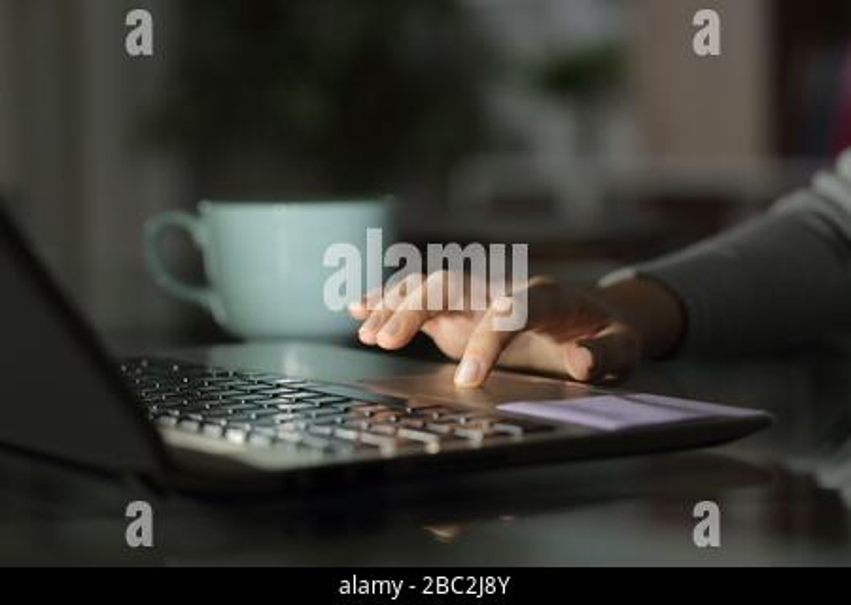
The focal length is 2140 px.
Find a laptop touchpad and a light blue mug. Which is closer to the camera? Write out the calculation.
Laptop touchpad: pixel (481, 394), depth: about 104.5 cm
Light blue mug: pixel (267, 261), depth: about 136.7 cm
Depths: 104.5 < 136.7
Answer: laptop touchpad
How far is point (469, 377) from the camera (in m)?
1.076
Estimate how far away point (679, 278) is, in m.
1.366
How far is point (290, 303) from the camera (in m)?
1.366
